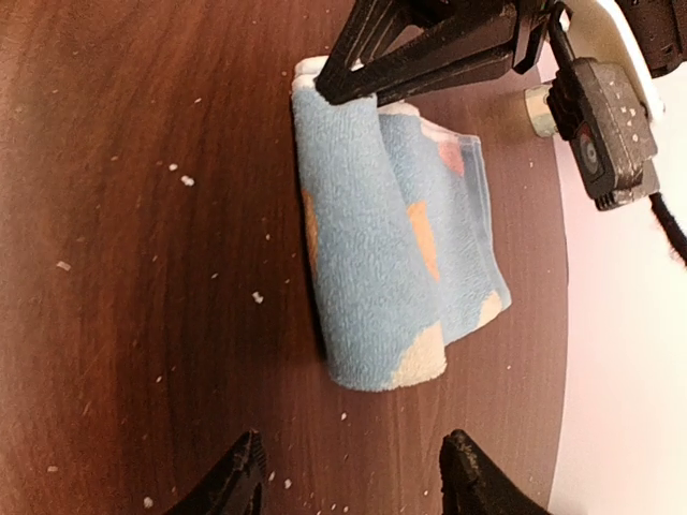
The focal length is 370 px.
Query: Report the depth value at the point at (453, 205).
Result: The camera is 21.6 centimetres from the point at (453, 205).
Query: How far do you reckon the point at (335, 254) is from the point at (453, 205)?
Result: It's about 11.1 centimetres.
Query: the depth at the point at (60, 442)?
Result: About 7.7 centimetres from the camera.
Query: For this image, is the point at (198, 443) less than 5 centimetres away from the camera?
Result: No.
Query: What's the camera depth reading for the point at (337, 252)?
Result: Maybe 13.4 centimetres.
